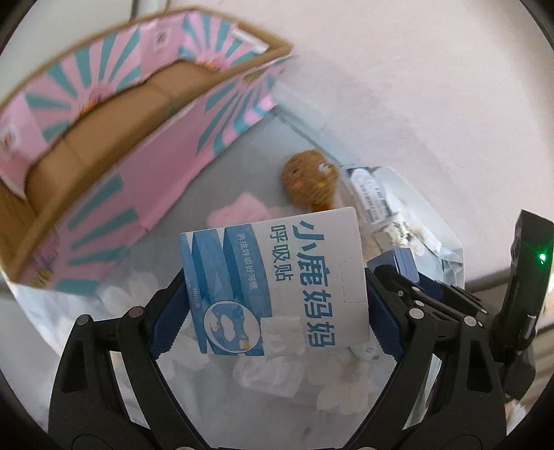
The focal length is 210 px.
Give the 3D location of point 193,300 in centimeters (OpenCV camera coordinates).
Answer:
(-3.9, 4.0, 8.8)

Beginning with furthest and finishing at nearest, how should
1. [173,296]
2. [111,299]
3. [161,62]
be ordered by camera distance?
[161,62]
[111,299]
[173,296]

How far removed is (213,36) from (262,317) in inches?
12.36

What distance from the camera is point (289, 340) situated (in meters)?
0.08

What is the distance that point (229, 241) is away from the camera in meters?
0.09

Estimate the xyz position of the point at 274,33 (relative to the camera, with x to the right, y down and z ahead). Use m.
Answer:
(-0.004, -0.221, 0.191)

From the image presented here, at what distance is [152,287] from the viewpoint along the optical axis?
0.13 meters

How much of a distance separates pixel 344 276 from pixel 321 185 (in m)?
0.12

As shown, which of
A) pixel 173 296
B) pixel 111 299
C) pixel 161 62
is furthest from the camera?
pixel 161 62

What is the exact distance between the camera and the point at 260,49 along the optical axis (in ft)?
0.66

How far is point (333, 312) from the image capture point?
81 mm

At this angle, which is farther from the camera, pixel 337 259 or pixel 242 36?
pixel 242 36

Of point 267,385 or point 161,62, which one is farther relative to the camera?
point 161,62

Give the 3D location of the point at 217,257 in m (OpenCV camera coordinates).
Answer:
(-0.026, 0.019, 0.090)

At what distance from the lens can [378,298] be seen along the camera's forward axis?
7.8cm

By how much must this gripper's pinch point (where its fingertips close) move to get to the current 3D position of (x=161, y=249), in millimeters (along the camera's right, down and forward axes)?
(-85, -9, 8)

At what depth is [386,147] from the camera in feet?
0.83

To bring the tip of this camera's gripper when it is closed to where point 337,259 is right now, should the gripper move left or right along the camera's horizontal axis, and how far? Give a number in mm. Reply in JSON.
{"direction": "right", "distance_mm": 25}

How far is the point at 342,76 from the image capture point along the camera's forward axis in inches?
8.25

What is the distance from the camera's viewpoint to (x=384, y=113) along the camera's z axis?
22.0 centimetres

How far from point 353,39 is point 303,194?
0.19 meters

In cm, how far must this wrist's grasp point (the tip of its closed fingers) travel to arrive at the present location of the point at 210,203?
8.0

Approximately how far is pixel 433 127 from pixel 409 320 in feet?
0.81

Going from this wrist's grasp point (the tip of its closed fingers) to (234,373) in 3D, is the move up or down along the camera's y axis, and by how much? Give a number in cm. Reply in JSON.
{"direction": "down", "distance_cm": 8.1}

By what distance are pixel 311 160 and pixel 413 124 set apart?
0.498 ft

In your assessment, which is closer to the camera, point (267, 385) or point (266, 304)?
point (266, 304)

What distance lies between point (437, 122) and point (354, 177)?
0.449 ft
